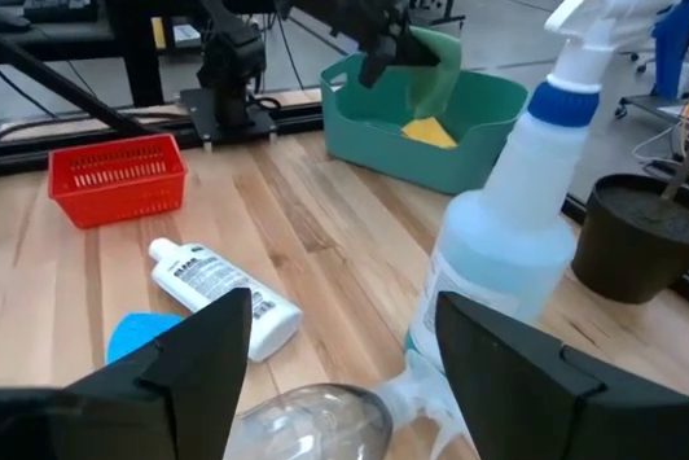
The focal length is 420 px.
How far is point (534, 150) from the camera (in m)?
0.239
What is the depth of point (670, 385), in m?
0.372
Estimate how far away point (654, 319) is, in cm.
43.1
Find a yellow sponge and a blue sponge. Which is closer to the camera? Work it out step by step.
Yellow sponge: pixel (429, 128), depth ≈ 67.4 cm
Blue sponge: pixel (141, 325), depth ≈ 37.6 cm
Comparison: 37.6 < 67.4
Answer: blue sponge
